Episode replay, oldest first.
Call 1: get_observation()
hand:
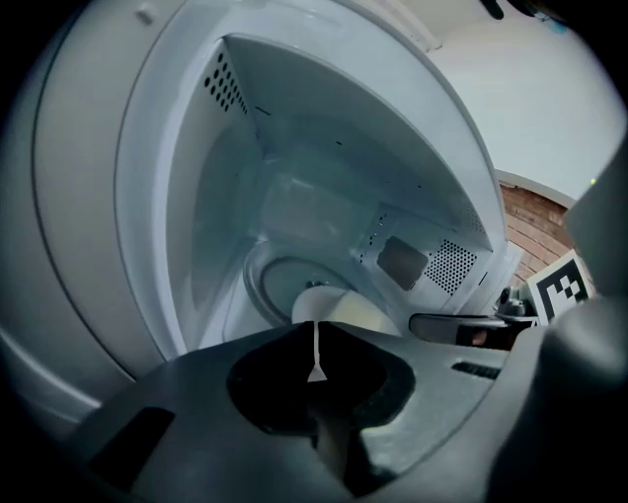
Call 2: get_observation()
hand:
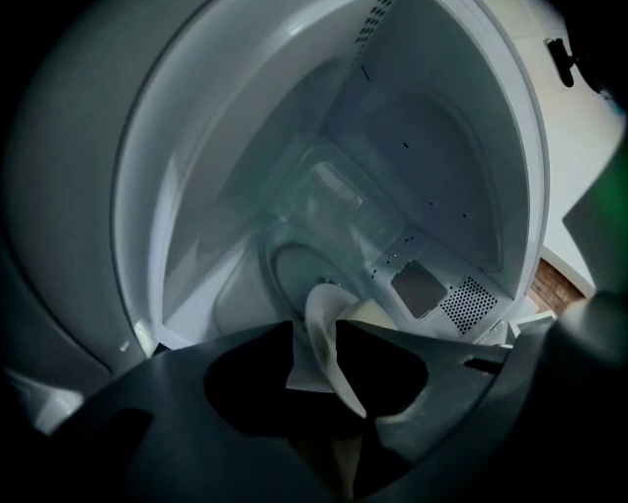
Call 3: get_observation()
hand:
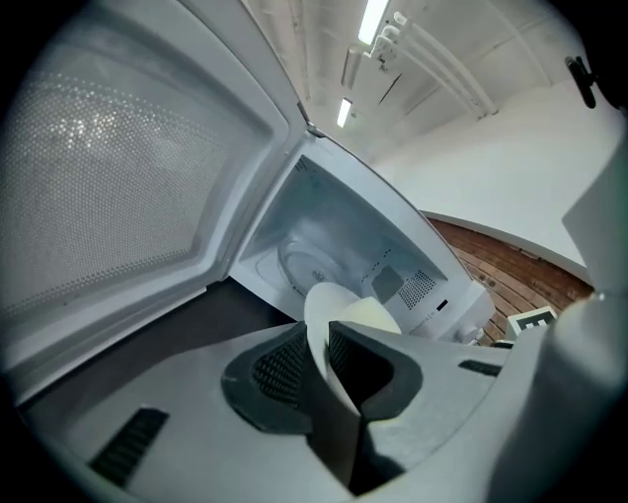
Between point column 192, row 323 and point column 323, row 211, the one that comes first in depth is point column 192, row 323.
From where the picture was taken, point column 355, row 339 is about 77 mm away.
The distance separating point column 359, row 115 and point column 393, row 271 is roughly 3867 mm.
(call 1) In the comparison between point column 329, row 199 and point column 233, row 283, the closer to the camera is point column 233, row 283.
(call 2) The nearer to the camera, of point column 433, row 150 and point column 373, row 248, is point column 433, row 150.
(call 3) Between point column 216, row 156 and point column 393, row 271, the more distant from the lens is point column 393, row 271.
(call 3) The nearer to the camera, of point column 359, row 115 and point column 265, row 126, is point column 265, row 126.
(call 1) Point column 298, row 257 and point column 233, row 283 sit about 145 mm from each other.
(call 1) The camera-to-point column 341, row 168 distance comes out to 229 mm.
